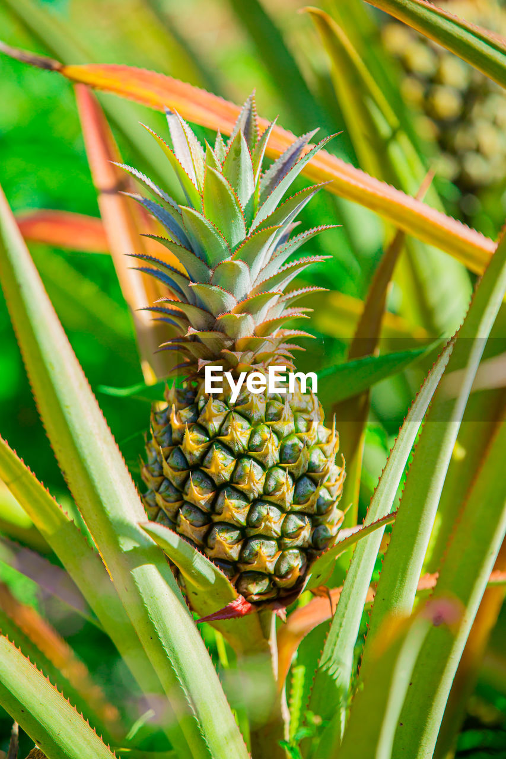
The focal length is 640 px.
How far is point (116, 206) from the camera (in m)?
0.49
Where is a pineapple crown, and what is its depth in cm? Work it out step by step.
Location: (231, 245)
Edges: (233, 370), (249, 97)
Apparent size = sqrt((249 - 233)^2 + (370 - 97)^2) = 273 px
True size ≈ 14.2 cm
Distance = focal length * true size / apparent size = 640 * 14.2 / 273 = 33.3 cm
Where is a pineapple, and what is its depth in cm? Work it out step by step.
Location: (238, 328)
Edges: (245, 105), (257, 602)
Apparent size = sqrt((257 - 245)^2 + (602 - 105)^2) = 497 px
True size ≈ 25.3 cm
Distance = focal length * true size / apparent size = 640 * 25.3 / 497 = 32.6 cm
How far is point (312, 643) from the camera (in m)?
0.40
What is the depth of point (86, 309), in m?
0.59
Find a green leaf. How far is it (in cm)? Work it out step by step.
Location: (362, 373)
Edges: (319, 390), (432, 346)
Apparent size = sqrt((432 - 319)^2 + (390 - 346)^2) = 121 px
True size ≈ 7.6 cm
Distance = focal length * true size / apparent size = 640 * 7.6 / 121 = 40.2 cm
